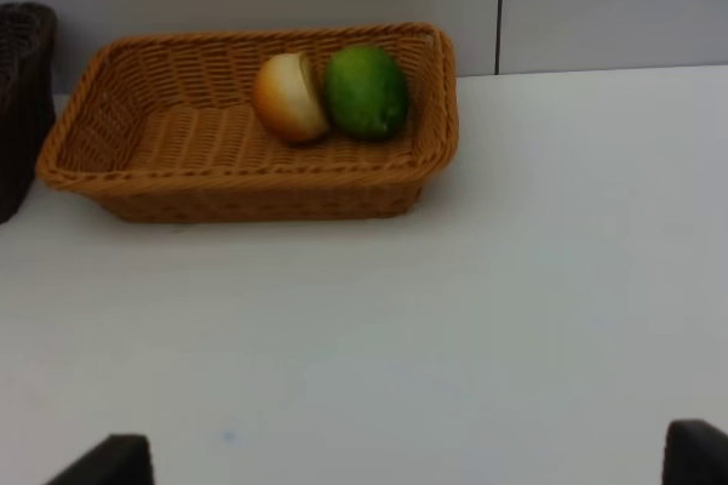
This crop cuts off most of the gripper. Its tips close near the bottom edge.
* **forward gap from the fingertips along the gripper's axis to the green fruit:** 0.435 meters
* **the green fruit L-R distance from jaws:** left: 0.014 meters
